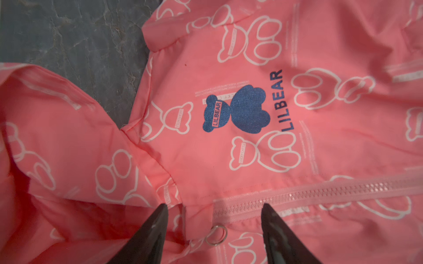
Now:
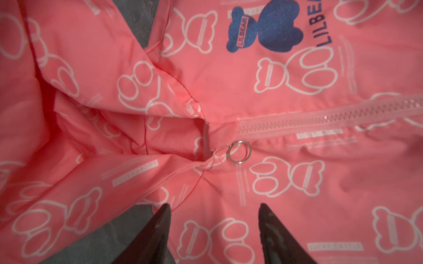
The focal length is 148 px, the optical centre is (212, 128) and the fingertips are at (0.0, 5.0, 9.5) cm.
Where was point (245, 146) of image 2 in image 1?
[221, 229]
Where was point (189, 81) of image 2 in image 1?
[167, 162]
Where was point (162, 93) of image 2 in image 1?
[139, 185]
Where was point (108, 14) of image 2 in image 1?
[89, 108]
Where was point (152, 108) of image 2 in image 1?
[129, 200]
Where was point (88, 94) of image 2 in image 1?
[65, 188]
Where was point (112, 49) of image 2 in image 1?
[92, 139]
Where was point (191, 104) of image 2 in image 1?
[169, 188]
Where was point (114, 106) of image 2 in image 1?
[91, 198]
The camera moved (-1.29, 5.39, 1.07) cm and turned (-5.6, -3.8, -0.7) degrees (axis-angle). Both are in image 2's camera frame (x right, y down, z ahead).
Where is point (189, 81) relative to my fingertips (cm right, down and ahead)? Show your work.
Same point in image 1: (167, 162)
Lens distortion: small, but non-square pixels can throw off triangulation
Depth by eye ≈ 13.7 cm
Right of the camera ≈ -2.2 cm
Down from the camera ≈ -4.1 cm
From the fingertips = (right, down, depth) − fingertips = (-2.2, -4.1, 13.7) − (0.0, 5.0, 9.5) = (-2.2, -9.1, 4.2) cm
Would the fingertips close on that exact spot? no
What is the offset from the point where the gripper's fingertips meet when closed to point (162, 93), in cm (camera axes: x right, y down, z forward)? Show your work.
Same point in image 1: (139, 185)
Lens distortion: small, but non-square pixels can throw off triangulation
Depth by eye ≈ 12.6 cm
Right of the camera ≈ -4.3 cm
Down from the camera ≈ -2.8 cm
From the fingertips = (right, down, depth) − fingertips = (-4.3, -2.8, 12.6) − (0.0, 5.0, 9.5) = (-4.3, -7.8, 3.1) cm
Would the fingertips close on that exact spot? no
